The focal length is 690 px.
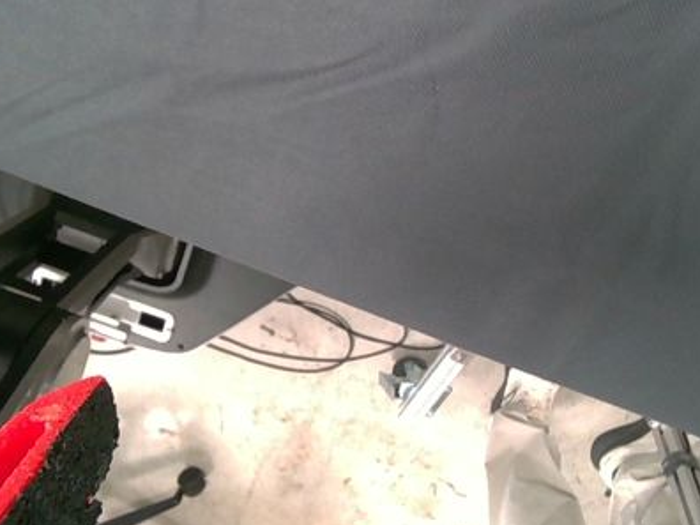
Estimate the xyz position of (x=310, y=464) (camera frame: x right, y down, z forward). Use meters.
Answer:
(-0.096, 0.487, 1.675)

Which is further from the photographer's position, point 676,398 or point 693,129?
point 676,398

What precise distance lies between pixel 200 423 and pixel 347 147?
4.989 ft

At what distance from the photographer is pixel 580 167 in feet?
0.709

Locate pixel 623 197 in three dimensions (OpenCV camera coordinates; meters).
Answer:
(0.090, -0.022, 0.220)

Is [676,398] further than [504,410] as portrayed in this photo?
No

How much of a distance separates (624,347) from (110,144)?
19.8cm

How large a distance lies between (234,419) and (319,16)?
4.952 ft

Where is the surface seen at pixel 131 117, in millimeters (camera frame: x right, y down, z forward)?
(-71, -47, 223)

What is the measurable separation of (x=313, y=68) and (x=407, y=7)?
0.111ft

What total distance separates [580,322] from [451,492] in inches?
60.30

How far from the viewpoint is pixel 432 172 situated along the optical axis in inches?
8.80

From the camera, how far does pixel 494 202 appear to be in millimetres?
227

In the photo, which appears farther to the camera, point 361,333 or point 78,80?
point 361,333

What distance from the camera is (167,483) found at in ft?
5.815

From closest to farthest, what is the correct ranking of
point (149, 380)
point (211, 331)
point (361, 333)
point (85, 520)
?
point (85, 520), point (211, 331), point (361, 333), point (149, 380)

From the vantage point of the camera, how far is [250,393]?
5.141ft

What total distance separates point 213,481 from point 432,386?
719 mm

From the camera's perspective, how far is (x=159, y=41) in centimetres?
20.8

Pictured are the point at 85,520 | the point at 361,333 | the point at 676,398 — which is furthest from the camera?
the point at 361,333

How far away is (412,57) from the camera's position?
8.00 inches

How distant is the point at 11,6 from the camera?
0.207 meters

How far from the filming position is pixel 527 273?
0.240 metres
